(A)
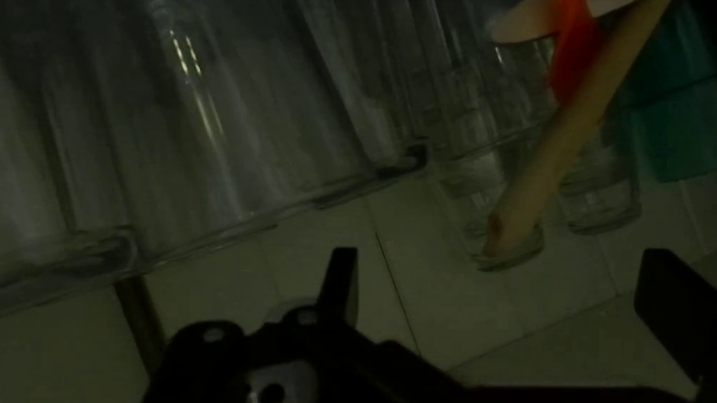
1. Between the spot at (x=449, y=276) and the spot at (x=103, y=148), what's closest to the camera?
the spot at (x=103, y=148)
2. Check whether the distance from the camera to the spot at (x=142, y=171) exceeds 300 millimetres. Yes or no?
no
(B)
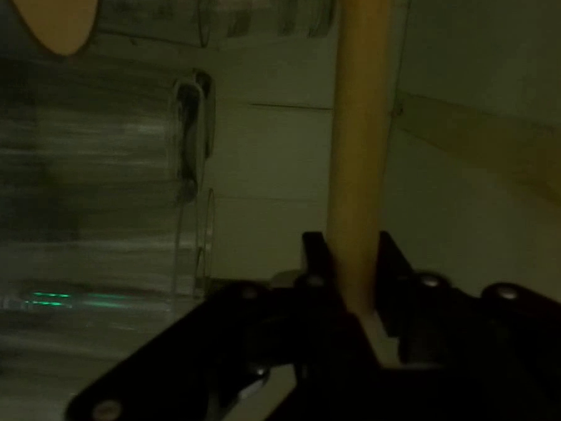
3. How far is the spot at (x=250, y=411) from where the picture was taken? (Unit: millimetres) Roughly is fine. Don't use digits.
three hundred thirty-one millimetres
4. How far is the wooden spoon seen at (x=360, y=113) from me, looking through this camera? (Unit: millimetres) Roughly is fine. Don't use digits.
one hundred thirty-five millimetres
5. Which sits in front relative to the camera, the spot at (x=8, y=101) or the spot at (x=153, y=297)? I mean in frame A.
the spot at (x=8, y=101)
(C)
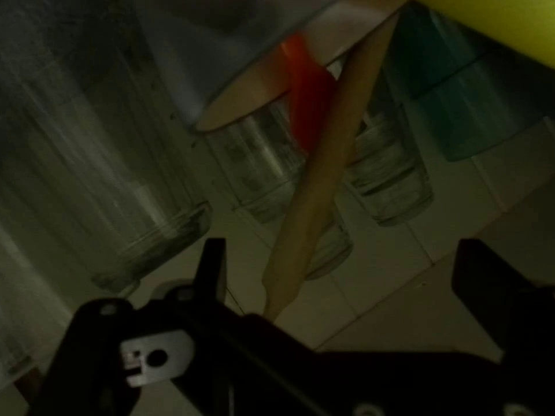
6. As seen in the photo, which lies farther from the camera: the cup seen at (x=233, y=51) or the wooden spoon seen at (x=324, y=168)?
the wooden spoon
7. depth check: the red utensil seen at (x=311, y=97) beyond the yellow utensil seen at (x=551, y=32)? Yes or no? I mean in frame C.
yes
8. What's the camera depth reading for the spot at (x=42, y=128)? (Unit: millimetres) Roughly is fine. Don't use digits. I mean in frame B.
two hundred twenty-five millimetres
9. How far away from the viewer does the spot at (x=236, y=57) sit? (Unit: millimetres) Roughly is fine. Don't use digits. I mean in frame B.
three hundred fifty millimetres
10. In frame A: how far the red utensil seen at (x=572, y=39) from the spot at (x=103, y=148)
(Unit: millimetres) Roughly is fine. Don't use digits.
one hundred eighty-five millimetres
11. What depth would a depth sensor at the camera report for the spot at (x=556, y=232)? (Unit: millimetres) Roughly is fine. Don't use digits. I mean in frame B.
one hundred eighty-eight millimetres
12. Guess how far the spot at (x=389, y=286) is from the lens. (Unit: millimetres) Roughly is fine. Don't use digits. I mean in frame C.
three hundred seventy-two millimetres
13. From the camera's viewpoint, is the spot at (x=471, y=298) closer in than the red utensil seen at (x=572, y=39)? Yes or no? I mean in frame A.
no
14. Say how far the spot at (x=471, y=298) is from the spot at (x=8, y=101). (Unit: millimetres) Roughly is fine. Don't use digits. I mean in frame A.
three hundred millimetres
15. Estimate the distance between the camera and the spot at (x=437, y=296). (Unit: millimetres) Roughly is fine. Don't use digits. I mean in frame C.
three hundred thirty-eight millimetres
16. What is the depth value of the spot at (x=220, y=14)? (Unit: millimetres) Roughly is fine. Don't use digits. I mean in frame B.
two hundred ninety-five millimetres
